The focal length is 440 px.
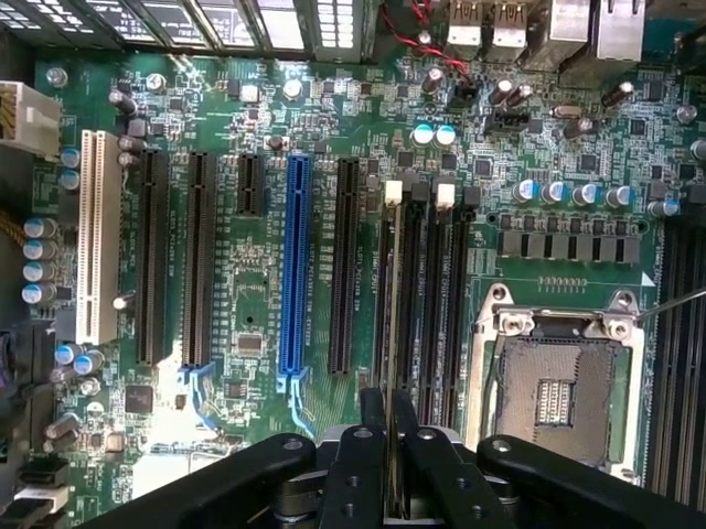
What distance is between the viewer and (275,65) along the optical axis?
184mm

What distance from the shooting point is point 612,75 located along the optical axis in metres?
0.17

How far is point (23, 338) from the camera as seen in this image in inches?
6.65

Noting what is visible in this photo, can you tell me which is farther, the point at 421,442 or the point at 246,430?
the point at 246,430

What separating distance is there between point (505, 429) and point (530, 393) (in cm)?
1.9

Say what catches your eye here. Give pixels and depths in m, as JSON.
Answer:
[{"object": "open processor socket", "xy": [558, 386], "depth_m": 0.189}, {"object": "ram", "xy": [385, 332], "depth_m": 0.188}]

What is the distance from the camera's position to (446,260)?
18.6cm

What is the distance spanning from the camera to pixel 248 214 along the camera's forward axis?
0.18 m

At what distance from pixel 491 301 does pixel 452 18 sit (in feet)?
0.38

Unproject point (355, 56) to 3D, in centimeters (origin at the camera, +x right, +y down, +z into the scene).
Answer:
(0.1, -8.9, 18.0)

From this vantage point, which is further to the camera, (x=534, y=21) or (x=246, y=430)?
(x=246, y=430)

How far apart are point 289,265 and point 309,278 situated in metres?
0.01

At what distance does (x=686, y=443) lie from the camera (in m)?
0.19

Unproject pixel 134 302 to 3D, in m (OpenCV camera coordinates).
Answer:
(-0.092, 0.014, 0.182)

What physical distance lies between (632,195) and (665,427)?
0.340ft

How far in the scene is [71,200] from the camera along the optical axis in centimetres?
18.1

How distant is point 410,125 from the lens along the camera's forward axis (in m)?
0.19

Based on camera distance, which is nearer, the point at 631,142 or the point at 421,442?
the point at 421,442
